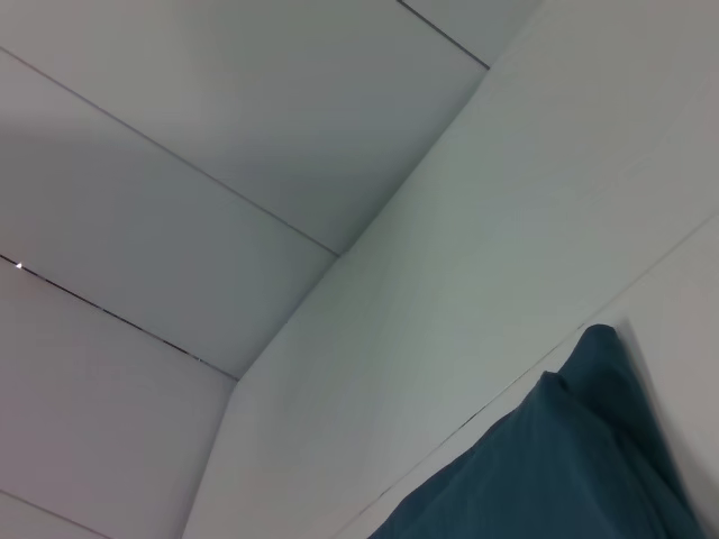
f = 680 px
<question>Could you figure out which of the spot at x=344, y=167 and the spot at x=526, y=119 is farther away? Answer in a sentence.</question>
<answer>When the spot at x=344, y=167 and the spot at x=526, y=119 are compared by camera distance, the farther is the spot at x=344, y=167.</answer>
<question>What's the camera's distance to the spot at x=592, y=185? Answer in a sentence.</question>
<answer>The z-distance from the camera to the spot at x=592, y=185 is 534 millimetres.</answer>
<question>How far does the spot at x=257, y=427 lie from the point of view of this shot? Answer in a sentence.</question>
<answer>The range from the camera to the spot at x=257, y=427 is 1010 millimetres.</answer>
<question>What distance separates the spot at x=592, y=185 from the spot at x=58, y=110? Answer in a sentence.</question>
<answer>In the real scene, the spot at x=592, y=185 and the spot at x=58, y=110 are separated by 810 millimetres, point to point.</answer>
